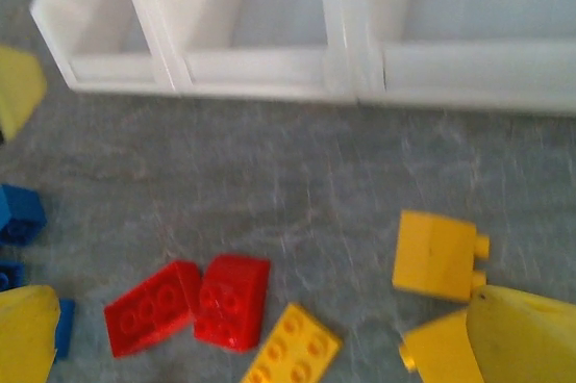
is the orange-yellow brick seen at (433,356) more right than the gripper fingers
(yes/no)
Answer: yes
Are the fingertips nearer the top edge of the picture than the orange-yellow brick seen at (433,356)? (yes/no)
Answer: yes
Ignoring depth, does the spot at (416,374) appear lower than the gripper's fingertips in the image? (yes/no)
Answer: yes
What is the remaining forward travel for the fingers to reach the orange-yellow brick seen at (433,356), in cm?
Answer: around 3.7cm
